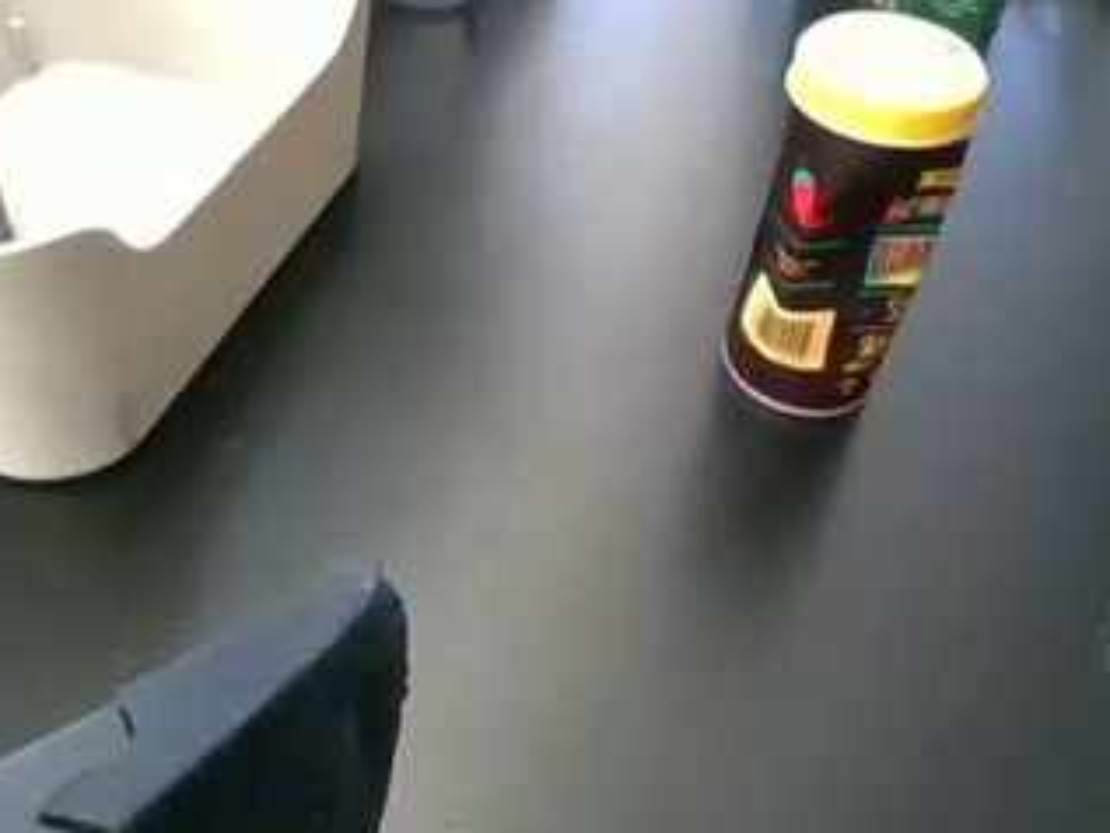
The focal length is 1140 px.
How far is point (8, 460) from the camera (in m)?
0.28
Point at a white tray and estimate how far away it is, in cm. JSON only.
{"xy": [162, 61], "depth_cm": 40.4}
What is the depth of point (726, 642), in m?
0.28
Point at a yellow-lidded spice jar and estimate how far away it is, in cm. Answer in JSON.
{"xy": [887, 85], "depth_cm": 27.3}
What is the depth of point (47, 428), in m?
0.27
